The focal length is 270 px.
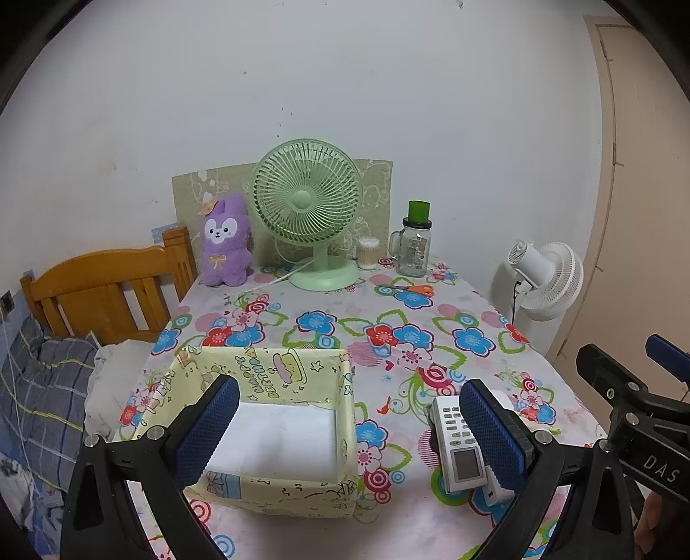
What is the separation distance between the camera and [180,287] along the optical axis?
25.33 inches

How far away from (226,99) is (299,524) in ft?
2.665

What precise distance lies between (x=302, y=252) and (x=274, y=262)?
0.082 m

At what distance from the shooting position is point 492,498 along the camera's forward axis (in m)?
0.184

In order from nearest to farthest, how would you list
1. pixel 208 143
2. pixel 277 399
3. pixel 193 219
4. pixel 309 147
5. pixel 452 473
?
pixel 452 473 → pixel 277 399 → pixel 309 147 → pixel 208 143 → pixel 193 219

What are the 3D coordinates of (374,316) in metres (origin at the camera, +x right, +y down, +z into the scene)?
(0.051, 0.030, 0.504)

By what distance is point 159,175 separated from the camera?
1.701 ft

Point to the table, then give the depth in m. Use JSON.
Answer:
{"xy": [388, 310], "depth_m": 0.521}

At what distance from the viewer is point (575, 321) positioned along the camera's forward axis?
98.3 centimetres

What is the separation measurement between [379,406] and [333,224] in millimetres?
333

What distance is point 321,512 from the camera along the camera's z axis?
17.1 cm

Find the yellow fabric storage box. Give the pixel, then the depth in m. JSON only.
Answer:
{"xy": [276, 379], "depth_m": 0.284}

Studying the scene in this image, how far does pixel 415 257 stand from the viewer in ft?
2.066

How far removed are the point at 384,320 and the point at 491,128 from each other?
0.694 meters

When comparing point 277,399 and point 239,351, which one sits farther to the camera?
point 277,399

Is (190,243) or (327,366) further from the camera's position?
(190,243)

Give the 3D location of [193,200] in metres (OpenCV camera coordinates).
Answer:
(-0.408, -0.266, 0.582)

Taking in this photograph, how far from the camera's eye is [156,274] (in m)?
0.612

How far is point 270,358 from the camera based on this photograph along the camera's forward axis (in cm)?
27.2
